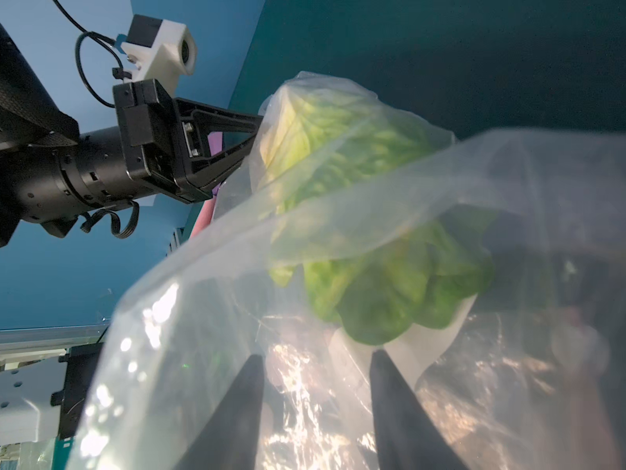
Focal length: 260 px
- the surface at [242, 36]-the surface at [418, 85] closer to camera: The surface at [418, 85]
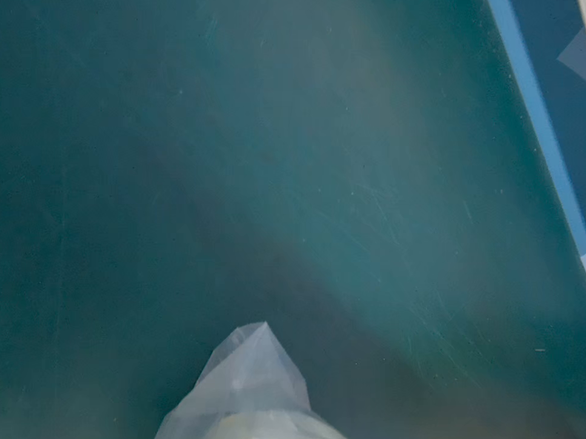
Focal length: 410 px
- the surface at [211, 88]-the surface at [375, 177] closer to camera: The surface at [211, 88]
